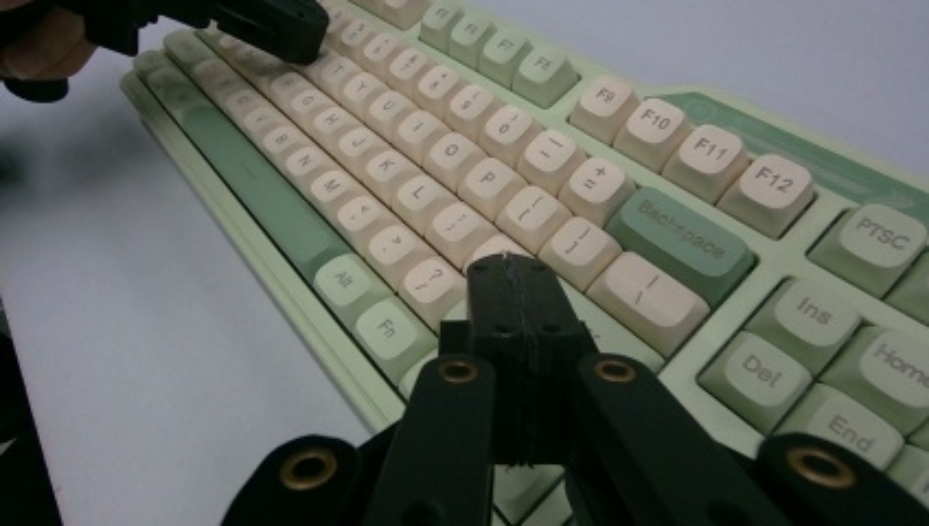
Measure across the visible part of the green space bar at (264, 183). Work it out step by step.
True size: about 1.6 cm
Edges: (243, 202), (277, 174)
Size in the image = sqrt((277 - 243)^2 + (202 - 174)^2) = 44 px
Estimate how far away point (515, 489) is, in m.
0.095
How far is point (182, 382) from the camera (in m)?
0.172
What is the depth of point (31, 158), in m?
0.265
